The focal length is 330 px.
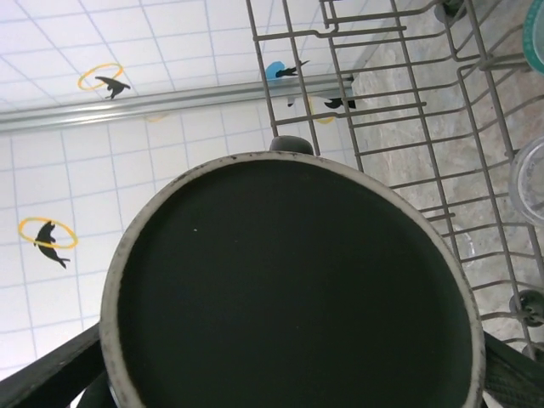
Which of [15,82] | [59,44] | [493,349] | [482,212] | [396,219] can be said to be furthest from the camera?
[15,82]

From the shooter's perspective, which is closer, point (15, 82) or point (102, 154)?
point (15, 82)

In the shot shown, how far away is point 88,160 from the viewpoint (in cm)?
68.0

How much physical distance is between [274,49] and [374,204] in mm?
586

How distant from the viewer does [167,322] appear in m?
0.074

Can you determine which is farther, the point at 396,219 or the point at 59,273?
the point at 59,273

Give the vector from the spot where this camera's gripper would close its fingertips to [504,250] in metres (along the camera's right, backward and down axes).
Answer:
(0.226, -0.232, 0.011)

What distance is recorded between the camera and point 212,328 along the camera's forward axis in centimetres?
7.5

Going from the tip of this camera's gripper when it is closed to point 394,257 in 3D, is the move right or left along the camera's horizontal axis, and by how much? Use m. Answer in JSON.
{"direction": "right", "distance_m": 0.029}

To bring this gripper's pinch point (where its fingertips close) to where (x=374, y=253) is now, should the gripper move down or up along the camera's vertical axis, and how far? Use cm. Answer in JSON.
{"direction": "up", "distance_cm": 2.2}

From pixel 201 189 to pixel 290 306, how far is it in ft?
0.121

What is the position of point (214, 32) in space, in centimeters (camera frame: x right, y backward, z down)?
(-9.6, -52.5, -27.3)

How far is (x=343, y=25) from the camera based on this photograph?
56.1cm

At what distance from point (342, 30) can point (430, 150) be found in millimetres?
341

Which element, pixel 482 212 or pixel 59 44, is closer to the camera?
pixel 482 212

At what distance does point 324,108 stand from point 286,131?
10.7 cm

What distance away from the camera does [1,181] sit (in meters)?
0.652

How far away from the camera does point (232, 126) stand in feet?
2.388

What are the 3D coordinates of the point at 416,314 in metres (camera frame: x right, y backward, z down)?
(0.034, -0.081, 0.027)

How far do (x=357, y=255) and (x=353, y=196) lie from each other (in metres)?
0.016

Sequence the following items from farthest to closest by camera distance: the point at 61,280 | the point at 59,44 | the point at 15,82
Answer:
the point at 61,280 > the point at 15,82 > the point at 59,44

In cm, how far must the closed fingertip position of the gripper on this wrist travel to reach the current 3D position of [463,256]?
43.1

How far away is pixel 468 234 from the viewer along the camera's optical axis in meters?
0.427

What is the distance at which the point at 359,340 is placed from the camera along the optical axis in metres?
0.077

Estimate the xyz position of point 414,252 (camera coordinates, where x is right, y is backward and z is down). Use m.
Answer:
(0.036, -0.086, 0.012)

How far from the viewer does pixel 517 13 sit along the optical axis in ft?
0.998

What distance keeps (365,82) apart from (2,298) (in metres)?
0.816
